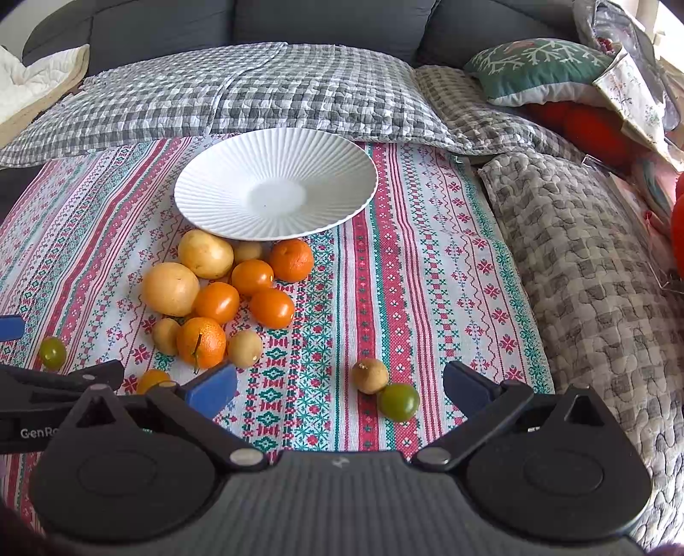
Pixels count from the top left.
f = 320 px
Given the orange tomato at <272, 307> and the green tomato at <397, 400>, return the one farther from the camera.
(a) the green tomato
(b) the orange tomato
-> b
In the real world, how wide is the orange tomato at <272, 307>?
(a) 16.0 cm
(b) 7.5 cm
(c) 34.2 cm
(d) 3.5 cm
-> d
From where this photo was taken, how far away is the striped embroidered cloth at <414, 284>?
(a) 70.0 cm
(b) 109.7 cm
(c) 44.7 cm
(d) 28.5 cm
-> d
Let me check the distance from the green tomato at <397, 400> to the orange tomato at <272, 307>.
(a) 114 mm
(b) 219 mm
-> a
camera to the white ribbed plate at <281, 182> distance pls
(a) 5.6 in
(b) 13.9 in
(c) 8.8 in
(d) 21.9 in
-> b
